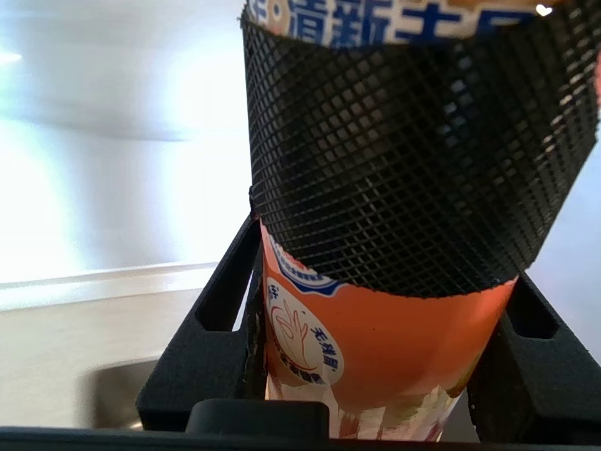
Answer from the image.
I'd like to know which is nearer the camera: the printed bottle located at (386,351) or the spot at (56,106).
printed bottle located at (386,351)
